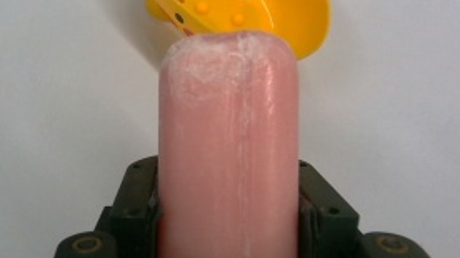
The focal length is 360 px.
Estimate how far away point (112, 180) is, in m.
0.203
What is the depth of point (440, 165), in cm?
20.6
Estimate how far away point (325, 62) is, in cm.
22.2
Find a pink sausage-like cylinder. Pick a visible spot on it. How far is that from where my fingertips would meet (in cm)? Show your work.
Where the fingertips would meet: at (214, 185), depth ≈ 11.2 cm
Pink sausage-like cylinder: at (227, 235), depth ≈ 7.1 cm
Ahead = object depth - fingertip depth = 7.1 - 11.2 = -4.1 cm
Right of the fingertips ≈ -0.1 cm
Down from the fingertips ≈ 0.7 cm
Total distance = √(ahead² + right² + down²) = √((-4.1)² + (-0.1)² + 0.7²) = 4.2 cm
